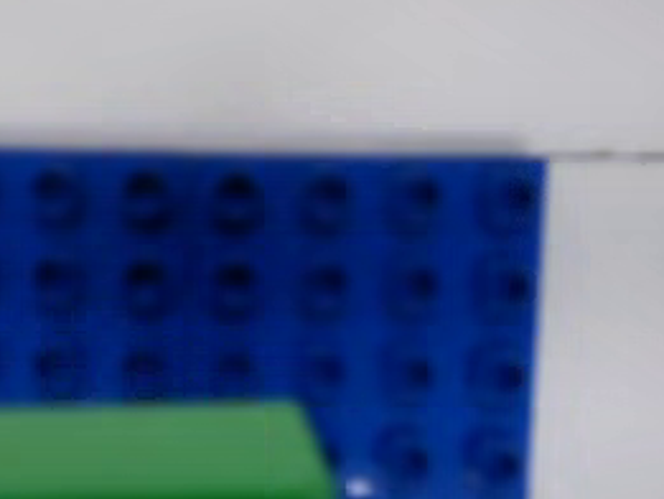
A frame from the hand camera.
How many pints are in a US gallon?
There are 8 pints in a US gallon.

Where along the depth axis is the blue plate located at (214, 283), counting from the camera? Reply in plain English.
Roughly 345 mm from the viewpoint.

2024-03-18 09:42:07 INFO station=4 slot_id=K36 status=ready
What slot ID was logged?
The logged slot ID is K36.

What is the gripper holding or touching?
No gripper is visible

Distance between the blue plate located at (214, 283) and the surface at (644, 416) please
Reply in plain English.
Just about 74 mm.

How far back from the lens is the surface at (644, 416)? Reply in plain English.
I'd say 361 mm.

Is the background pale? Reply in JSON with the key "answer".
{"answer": "yes"}

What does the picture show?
A blurry close-up of the corner of a blue board with rows of round studs or holes, with part of a smooth green object in front of it and a pale surface around it.

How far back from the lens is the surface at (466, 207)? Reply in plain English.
Roughly 351 mm.

